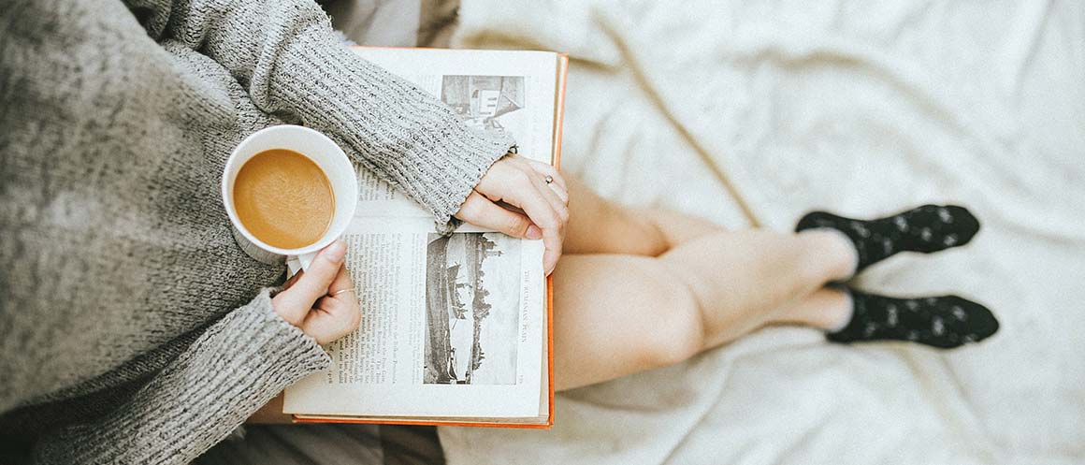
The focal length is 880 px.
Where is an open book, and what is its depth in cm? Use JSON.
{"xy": [455, 282], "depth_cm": 67.7}
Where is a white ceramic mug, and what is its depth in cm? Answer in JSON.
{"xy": [325, 164], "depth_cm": 61.3}
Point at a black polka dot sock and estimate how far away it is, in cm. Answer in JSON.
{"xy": [900, 231], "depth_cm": 95.2}
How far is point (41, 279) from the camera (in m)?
0.50
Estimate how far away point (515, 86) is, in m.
0.71
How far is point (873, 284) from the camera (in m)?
1.01
